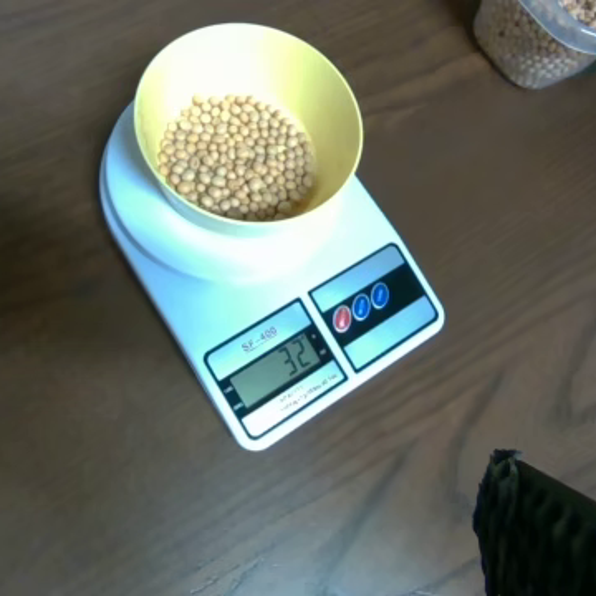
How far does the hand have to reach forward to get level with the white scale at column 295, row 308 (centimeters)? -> Close to 20.8 centimeters.
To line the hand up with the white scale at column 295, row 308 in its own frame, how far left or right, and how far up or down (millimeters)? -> In gripper coordinates, pointing the fingers straight at the white scale at column 295, row 308 calls for a shift of 39 millimeters right and 71 millimeters down.
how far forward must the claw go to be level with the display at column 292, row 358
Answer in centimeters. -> Still 19.1 centimeters.
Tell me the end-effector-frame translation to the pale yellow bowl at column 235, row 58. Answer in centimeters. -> You'd move 0.4 centimeters right, 6.0 centimeters up and 26.1 centimeters forward.
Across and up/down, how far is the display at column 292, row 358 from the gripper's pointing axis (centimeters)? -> The alignment correction needed for the display at column 292, row 358 in the end effector's frame is 3.7 centimeters right and 9.4 centimeters down.
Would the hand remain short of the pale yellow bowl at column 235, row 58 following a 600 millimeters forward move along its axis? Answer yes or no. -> no
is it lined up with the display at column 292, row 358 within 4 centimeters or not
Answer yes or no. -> no
